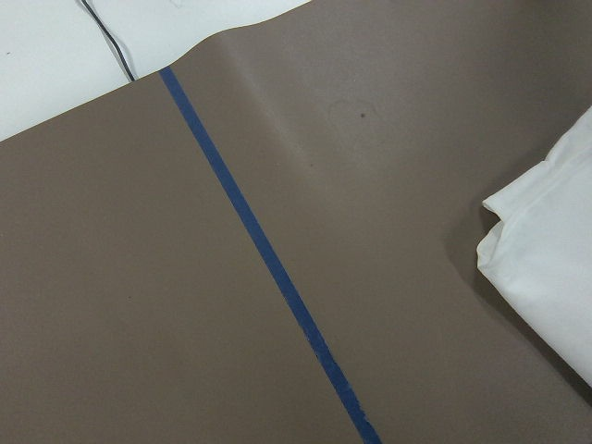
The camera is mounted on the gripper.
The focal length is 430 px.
Would the spot at column 507, row 41 be more than 10in from the camera in this shot? Write 1 for yes and 0 for no.
Answer: 1
Is it the spot at column 35, row 41 or the spot at column 505, row 103 that's closer to the camera?
Answer: the spot at column 505, row 103
closer to camera: the spot at column 188, row 351 or the spot at column 220, row 122?
Answer: the spot at column 188, row 351
